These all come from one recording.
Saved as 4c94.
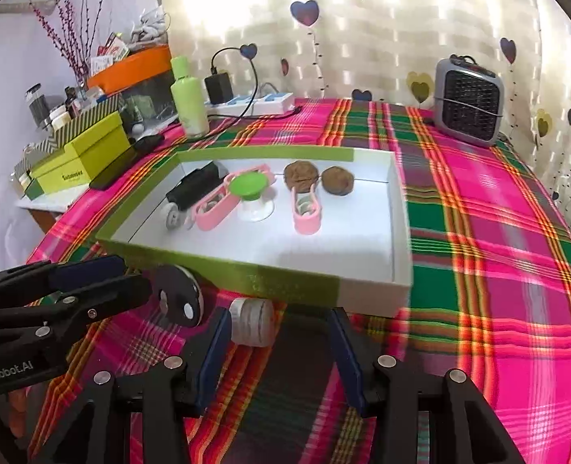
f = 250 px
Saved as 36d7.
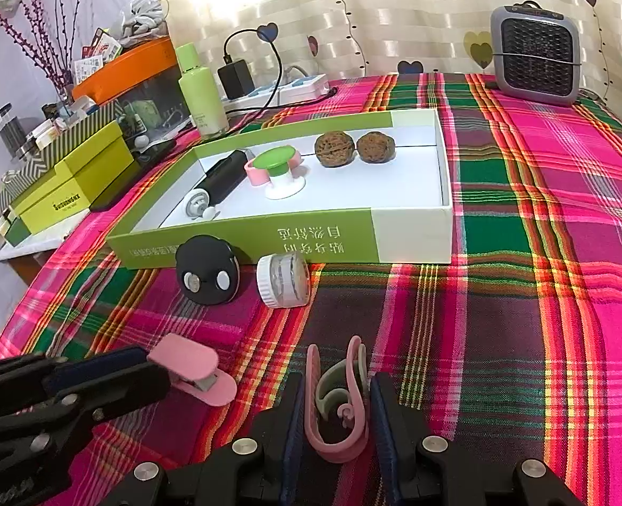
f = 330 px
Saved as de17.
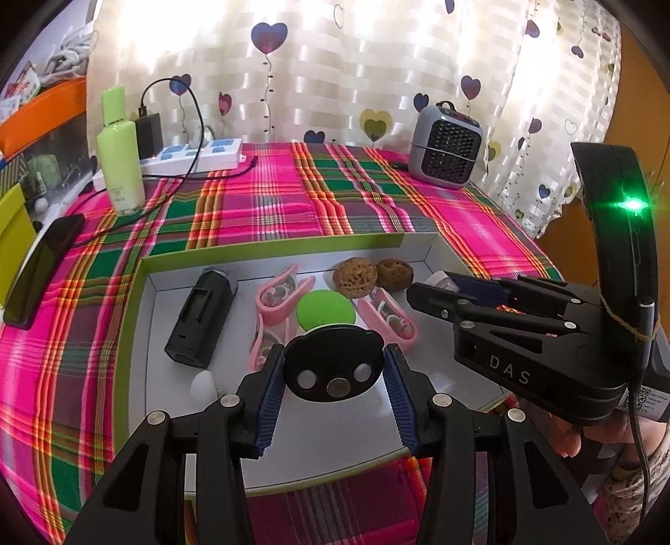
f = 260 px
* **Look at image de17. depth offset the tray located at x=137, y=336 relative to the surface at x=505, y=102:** -10 in.
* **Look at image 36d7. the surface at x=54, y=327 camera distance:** 9 in.
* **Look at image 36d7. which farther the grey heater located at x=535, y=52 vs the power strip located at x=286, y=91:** The power strip.
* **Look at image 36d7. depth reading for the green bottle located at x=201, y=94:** 16 in.
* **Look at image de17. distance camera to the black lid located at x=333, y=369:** 4 in.
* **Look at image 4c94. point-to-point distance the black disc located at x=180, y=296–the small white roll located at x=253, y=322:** 2 in.
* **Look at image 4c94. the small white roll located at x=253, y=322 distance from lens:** 5 in.
